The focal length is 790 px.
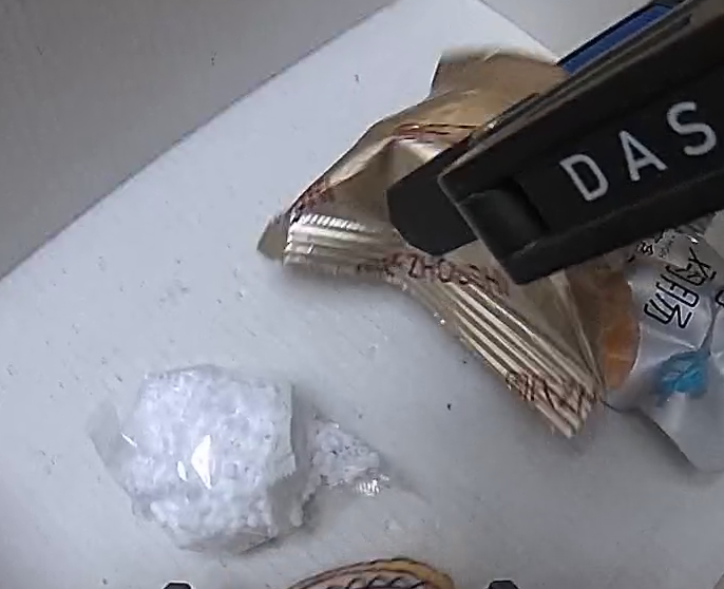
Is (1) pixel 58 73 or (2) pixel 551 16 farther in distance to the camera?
(2) pixel 551 16

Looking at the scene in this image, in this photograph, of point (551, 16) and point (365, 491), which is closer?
point (365, 491)

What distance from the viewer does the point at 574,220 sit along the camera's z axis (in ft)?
0.325

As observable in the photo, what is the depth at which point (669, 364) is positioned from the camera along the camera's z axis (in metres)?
0.182

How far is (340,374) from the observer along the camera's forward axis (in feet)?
0.679

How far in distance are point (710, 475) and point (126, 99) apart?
191 mm

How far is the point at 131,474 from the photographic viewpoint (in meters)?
0.166

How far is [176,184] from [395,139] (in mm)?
83

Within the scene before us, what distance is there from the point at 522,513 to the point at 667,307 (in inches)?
2.49

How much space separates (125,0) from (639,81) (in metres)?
0.144

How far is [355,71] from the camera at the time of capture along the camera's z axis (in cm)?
25.8

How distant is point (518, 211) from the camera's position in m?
0.105

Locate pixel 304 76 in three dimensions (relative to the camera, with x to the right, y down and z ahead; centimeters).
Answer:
(-1.8, -7.2, 25.5)

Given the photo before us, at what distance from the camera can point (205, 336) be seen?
209 mm

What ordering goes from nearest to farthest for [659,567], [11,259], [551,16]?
[659,567], [11,259], [551,16]

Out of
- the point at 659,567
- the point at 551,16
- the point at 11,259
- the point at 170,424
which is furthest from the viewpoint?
the point at 551,16

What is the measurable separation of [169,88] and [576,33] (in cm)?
13.7

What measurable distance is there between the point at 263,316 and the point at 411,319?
40mm

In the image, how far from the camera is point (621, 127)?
8.6 cm

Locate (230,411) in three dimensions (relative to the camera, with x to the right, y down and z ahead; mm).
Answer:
(-29, 25, 169)

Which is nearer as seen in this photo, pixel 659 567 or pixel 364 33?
pixel 659 567

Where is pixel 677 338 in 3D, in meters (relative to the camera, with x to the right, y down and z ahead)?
(0.077, 0.009, 0.182)

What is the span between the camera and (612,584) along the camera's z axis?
0.605ft
